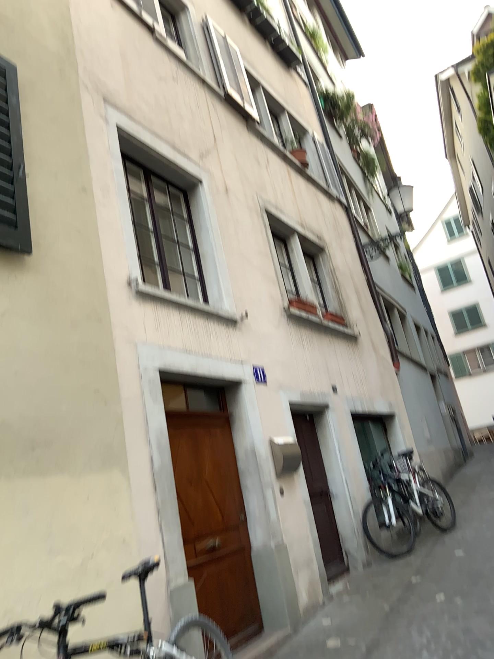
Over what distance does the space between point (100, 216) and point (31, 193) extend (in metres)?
0.59

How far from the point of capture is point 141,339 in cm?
377

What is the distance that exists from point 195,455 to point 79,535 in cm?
147

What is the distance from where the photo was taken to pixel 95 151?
158 inches

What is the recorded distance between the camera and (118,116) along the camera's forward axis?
14.9 feet

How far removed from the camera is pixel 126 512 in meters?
3.17

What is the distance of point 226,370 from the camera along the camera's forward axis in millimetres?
4582

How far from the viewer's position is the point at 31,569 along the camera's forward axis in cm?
252

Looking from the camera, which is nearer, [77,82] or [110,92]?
[77,82]

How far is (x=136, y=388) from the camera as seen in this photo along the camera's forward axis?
354 centimetres

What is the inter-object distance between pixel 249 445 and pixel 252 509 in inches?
20.3

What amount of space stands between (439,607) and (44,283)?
12.0ft

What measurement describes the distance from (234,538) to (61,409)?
2.02m

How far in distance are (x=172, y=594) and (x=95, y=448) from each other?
98 centimetres

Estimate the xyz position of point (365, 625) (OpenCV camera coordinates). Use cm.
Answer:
(88, 222, 411)

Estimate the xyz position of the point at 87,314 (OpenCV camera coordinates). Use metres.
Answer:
(-1.00, -0.08, 3.42)

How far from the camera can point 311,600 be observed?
4680mm

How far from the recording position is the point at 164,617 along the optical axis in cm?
314

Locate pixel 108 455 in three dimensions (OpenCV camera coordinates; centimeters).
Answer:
(-81, 74, 319)
